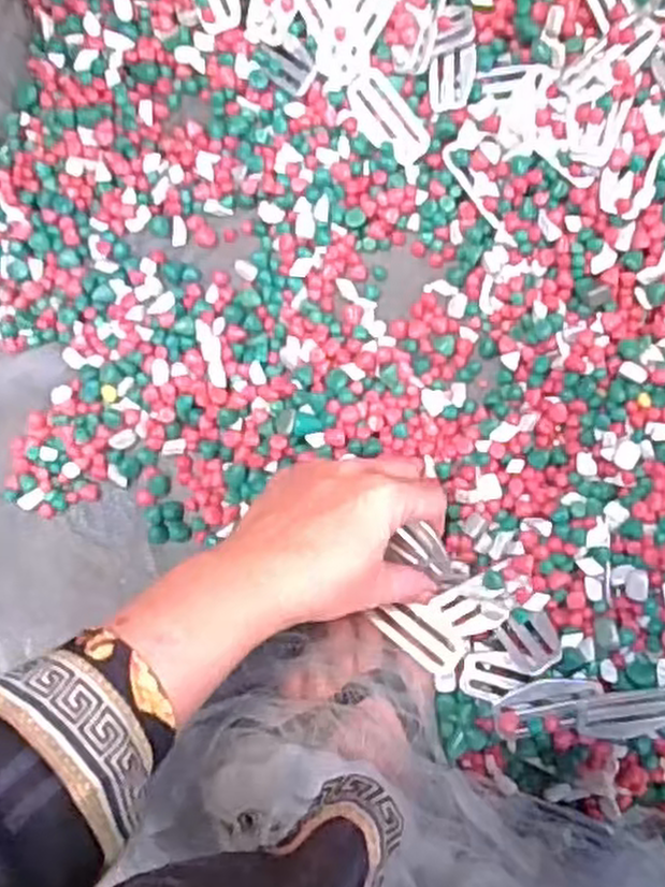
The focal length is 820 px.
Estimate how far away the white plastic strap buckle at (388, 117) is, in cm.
48.6
